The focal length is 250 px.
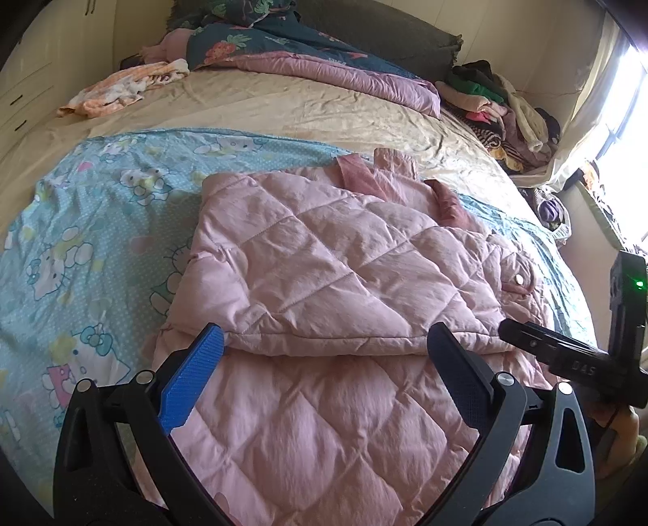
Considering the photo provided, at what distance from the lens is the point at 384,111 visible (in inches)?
30.15

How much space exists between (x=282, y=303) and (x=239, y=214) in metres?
0.09

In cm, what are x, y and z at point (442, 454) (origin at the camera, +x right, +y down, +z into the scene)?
(10.2, 16.8, 14.5)

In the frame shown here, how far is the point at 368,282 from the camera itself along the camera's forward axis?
0.19 m

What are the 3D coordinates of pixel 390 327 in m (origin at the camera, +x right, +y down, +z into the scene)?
(0.047, 0.049, 0.169)

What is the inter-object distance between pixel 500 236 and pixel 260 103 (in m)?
0.63

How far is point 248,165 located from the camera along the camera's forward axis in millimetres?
352

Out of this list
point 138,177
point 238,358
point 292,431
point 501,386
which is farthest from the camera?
point 138,177

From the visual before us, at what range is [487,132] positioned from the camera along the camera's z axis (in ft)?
3.90

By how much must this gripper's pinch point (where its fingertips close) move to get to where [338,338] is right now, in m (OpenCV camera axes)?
(0.010, 0.019, 0.030)

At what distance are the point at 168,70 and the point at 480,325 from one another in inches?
44.33

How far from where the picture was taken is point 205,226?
0.645ft

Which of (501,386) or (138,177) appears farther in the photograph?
(138,177)

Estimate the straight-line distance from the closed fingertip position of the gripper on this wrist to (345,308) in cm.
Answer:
4.4

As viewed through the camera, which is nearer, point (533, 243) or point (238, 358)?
point (238, 358)

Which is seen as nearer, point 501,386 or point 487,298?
point 501,386

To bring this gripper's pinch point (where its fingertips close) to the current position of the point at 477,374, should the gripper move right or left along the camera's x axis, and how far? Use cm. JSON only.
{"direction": "right", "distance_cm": 5.3}

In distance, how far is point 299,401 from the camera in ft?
0.52

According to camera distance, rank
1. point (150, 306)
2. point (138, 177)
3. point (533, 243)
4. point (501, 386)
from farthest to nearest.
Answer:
point (533, 243) → point (138, 177) → point (150, 306) → point (501, 386)

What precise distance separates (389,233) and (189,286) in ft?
0.59

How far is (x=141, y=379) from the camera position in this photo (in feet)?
0.20

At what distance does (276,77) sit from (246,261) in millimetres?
935

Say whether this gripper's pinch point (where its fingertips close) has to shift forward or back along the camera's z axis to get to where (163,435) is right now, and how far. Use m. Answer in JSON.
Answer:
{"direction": "back", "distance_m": 0.090}

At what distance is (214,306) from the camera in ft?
0.52

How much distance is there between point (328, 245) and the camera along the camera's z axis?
205 mm

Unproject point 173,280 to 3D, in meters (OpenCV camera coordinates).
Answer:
(-0.148, 0.022, 0.214)

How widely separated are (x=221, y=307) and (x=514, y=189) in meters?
1.02
